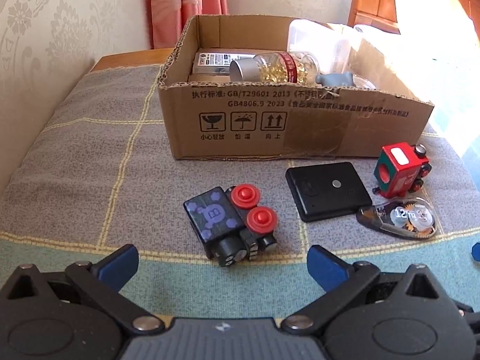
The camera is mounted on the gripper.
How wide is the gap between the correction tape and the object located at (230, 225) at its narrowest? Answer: 7.5 centimetres.
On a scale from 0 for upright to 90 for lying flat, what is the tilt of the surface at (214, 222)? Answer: 84 degrees.
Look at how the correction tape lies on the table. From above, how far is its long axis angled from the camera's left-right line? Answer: 1 degree.
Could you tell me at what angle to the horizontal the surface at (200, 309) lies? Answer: 0 degrees.
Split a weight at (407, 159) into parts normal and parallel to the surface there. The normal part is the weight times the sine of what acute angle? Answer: 81 degrees.
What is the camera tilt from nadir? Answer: 39 degrees.
